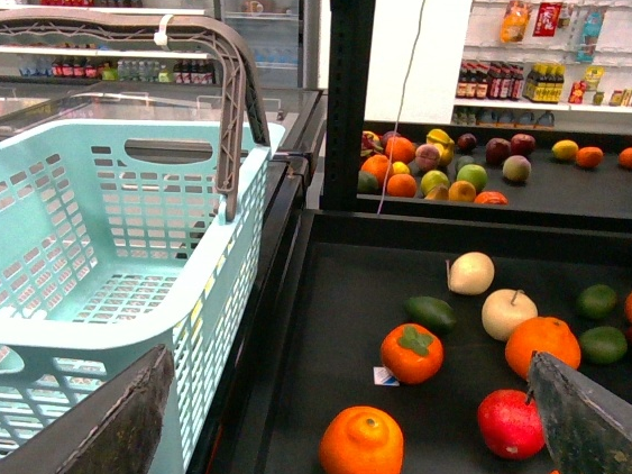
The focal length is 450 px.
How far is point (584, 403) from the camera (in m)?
0.082
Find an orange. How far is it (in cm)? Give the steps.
Location: (362, 450)
Edge pixels: (319, 452), (404, 452)
Apparent span = 404 − 319 = 85 px
Actual span ≈ 9.0 cm
Distance = focal length × actual span / apparent span = 450 × 9.0 / 85 = 47.6 cm
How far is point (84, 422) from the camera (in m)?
0.072
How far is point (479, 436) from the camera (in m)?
0.552
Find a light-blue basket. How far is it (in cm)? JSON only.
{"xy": [86, 253], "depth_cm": 54.9}
